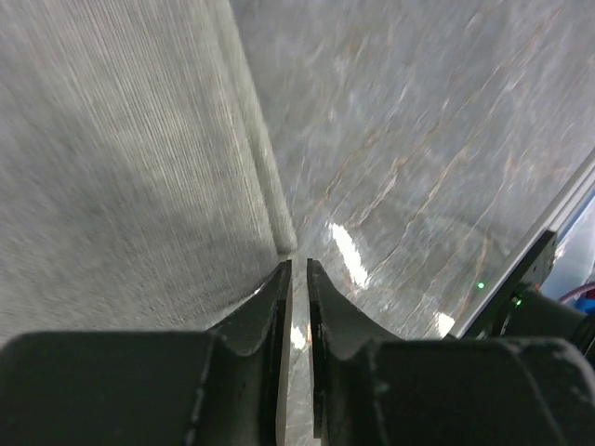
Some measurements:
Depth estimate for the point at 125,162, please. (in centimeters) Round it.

~11 centimeters

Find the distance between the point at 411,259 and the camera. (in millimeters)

~228 millimeters

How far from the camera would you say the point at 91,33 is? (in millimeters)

~90 millimeters

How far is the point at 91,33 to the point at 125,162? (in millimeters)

~33 millimeters

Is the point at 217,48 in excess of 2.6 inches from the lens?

Yes

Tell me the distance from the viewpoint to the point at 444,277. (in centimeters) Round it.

~27 centimeters

